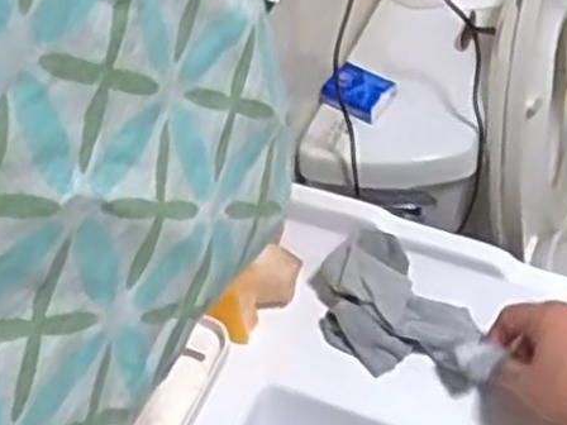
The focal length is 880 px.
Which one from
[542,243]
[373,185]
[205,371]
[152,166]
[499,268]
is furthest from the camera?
[542,243]

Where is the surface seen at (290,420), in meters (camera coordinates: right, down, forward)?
(0.006, 0.186, 0.786)

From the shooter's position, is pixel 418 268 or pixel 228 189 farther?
pixel 418 268

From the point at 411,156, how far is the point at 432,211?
0.081 metres

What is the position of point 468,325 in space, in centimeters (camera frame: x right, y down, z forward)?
(15.3, 9.4, 72.4)

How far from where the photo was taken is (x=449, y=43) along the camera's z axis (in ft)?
3.651

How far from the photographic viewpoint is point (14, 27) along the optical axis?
0.202 metres

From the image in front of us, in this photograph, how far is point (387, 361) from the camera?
28.26 inches

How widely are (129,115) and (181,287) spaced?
70 mm

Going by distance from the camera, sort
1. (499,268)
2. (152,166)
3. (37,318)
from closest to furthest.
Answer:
(37,318) < (152,166) < (499,268)

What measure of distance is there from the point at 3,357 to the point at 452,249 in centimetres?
56.5

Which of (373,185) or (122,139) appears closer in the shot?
(122,139)

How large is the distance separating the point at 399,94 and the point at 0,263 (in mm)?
864

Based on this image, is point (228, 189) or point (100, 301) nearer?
point (100, 301)

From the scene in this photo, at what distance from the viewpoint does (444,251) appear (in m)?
0.754

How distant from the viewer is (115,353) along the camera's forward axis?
27.8 centimetres

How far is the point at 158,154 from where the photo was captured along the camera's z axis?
0.268 metres

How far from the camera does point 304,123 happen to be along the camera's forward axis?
1064mm

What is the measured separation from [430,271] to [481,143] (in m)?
0.320

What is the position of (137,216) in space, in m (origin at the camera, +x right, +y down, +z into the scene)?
(-0.043, 0.001, 0.261)

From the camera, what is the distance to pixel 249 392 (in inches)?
28.30

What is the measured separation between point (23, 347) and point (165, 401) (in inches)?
16.31

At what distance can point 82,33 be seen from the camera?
22.5cm
